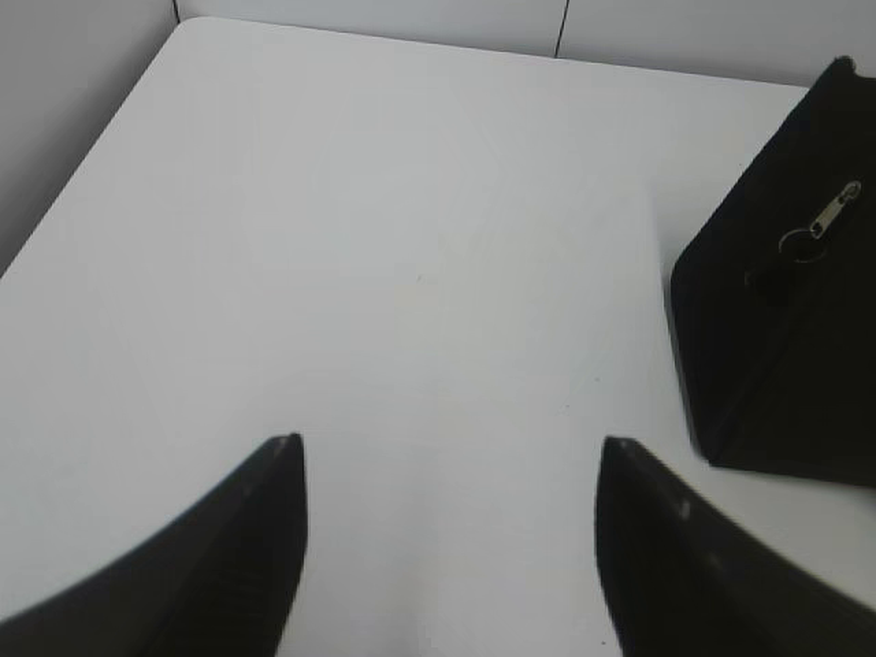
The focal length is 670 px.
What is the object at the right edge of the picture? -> It appears to be a black fabric item, such as a pouch or bag, with a metal zip pull.
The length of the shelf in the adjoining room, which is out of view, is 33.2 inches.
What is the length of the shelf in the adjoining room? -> The shelf in the adjoining room is 33.2 inches long.
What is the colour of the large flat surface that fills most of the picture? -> The large flat surface is white.
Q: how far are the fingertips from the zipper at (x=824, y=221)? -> 27.2cm
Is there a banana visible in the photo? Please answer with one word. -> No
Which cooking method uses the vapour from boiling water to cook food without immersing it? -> Steaming
